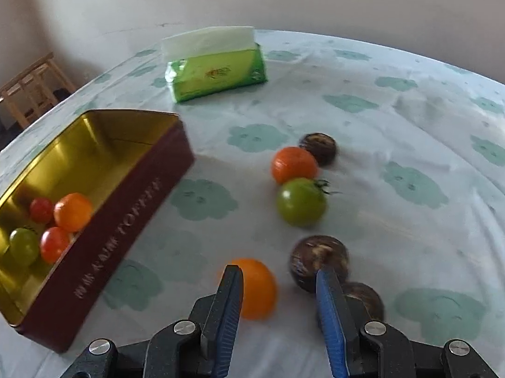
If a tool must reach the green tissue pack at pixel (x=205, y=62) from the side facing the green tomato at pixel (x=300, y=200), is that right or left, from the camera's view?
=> right
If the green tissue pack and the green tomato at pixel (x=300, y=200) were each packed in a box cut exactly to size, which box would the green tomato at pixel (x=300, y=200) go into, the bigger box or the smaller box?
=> the smaller box
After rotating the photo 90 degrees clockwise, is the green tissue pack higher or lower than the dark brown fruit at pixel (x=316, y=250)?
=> higher
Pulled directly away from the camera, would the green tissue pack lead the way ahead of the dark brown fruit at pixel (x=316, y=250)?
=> yes
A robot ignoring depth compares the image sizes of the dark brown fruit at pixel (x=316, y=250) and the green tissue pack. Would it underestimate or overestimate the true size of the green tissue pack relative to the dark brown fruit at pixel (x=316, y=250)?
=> underestimate
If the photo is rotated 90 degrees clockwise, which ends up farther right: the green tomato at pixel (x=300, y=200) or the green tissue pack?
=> the green tissue pack
